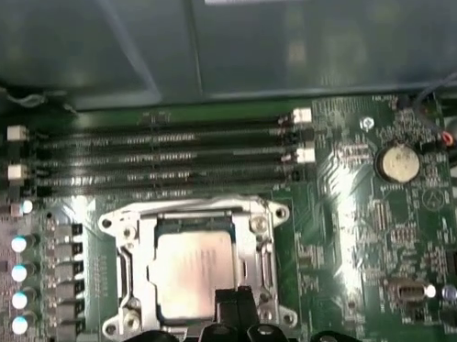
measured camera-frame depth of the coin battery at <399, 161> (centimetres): 19.5
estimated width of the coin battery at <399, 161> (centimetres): 2.4
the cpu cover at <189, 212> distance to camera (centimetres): 19.4
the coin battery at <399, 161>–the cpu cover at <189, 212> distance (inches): 4.6
